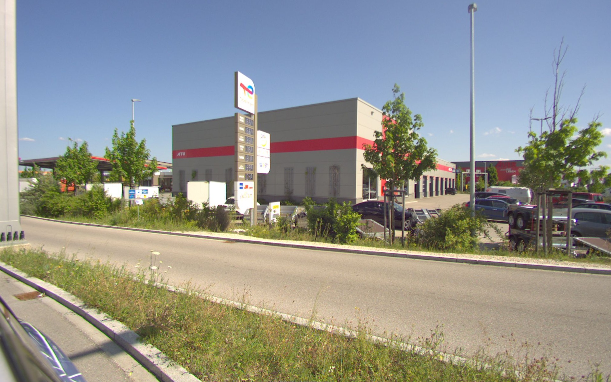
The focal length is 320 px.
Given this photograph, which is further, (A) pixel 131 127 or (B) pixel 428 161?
(A) pixel 131 127

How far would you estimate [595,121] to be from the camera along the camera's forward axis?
789 centimetres

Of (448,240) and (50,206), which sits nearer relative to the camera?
(448,240)

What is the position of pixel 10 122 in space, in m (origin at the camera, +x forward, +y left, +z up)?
(8.29, 7.57, 1.70)

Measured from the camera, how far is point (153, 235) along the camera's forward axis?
12.1m

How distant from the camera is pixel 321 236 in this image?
12.1 meters

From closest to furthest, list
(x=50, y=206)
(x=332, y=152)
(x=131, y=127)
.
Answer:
(x=131, y=127) < (x=50, y=206) < (x=332, y=152)

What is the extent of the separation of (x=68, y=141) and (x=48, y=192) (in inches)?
142

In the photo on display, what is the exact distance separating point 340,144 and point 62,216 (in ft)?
67.6

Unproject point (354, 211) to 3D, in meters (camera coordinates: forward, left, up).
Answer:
(11.22, -1.89, -0.75)

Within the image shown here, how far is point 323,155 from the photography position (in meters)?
27.9

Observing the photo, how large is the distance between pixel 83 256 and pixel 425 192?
5178 centimetres

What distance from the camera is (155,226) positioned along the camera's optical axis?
1398cm

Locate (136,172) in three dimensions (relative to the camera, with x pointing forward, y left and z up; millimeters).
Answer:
(18592, 9611, 992)

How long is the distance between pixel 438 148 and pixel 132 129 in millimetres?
19497

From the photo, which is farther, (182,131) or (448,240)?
(182,131)

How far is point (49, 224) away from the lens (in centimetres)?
1717

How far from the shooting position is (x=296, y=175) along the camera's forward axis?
29424mm

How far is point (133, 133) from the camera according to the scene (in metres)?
18.4

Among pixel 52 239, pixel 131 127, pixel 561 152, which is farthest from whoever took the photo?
pixel 131 127

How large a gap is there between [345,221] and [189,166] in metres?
31.5

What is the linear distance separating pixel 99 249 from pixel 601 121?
44.0 feet

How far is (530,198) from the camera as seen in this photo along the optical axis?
35.8m
